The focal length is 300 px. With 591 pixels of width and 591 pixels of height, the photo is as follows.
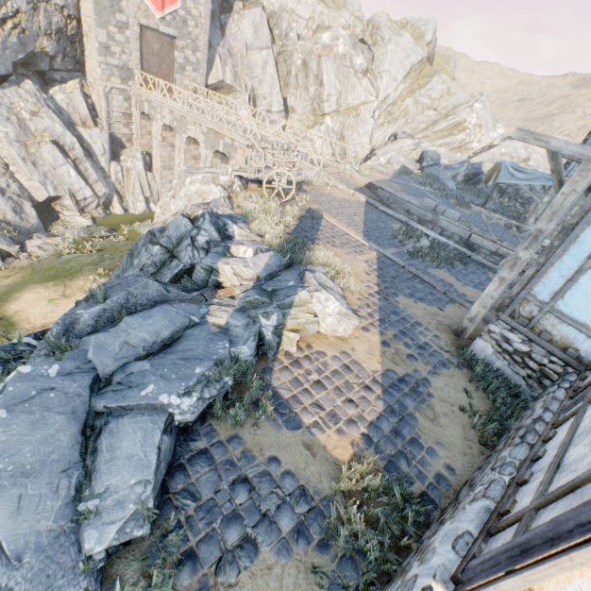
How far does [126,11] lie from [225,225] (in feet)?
78.3

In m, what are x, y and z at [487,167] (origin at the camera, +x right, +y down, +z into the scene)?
(18.14, -12.07, 28.38)

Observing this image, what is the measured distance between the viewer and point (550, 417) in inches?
163

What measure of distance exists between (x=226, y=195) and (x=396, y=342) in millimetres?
7078

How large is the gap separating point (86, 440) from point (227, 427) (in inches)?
59.4

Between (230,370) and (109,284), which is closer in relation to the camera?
(230,370)

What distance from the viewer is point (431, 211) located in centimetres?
1595

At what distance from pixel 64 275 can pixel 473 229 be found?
20.9 m

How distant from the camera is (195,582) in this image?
2712mm

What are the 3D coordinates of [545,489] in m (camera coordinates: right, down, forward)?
(1.98, 1.54, 2.39)

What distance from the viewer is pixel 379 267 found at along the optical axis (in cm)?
897

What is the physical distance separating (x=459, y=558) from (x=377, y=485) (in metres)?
1.24

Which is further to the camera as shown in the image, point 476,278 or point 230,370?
point 476,278

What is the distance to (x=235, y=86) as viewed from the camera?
2905cm

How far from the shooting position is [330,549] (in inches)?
124

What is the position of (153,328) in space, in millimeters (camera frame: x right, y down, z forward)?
(-2141, 491, 4565)

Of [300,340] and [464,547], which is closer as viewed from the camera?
[464,547]

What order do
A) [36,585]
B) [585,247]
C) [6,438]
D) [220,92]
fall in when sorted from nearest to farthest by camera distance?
[36,585], [6,438], [585,247], [220,92]

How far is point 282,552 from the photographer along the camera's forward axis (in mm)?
3036

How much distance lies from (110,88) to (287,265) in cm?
2501

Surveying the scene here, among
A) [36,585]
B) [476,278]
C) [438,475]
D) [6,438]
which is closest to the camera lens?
[36,585]

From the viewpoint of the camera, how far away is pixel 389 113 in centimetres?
3197

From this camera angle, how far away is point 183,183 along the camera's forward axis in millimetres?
9537
